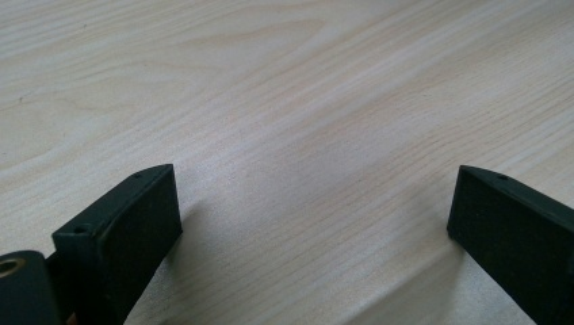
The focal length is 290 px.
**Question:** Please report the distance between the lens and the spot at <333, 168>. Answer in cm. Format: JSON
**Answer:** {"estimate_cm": 13.6}

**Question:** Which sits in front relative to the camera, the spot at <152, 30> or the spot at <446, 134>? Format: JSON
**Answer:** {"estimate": "spot at <446, 134>"}

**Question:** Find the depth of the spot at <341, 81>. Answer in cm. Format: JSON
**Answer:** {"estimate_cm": 15.7}

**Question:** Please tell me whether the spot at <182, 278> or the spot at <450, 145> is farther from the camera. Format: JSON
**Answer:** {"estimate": "spot at <450, 145>"}

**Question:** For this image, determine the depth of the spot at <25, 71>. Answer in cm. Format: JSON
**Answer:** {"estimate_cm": 16.0}

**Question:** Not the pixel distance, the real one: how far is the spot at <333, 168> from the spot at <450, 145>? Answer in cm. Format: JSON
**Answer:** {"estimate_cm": 5.9}

